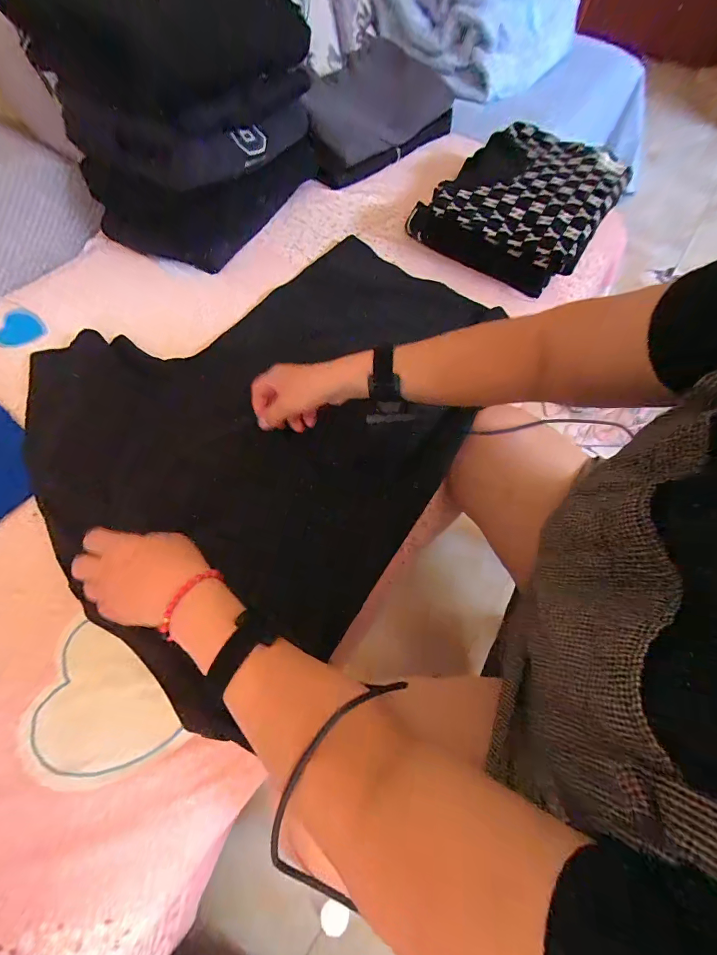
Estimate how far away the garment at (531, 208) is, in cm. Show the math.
Opposite edges: (559, 138), (473, 270)
Actual span ≈ 27.7 cm
Apparent span = √((559 − 473)² + (270 − 138)²) = 158 px
Focal length ≈ 370 px
Depth = focal length × actual span ÷ apparent span = 370 × 27.7 ÷ 158 = 64.9 cm
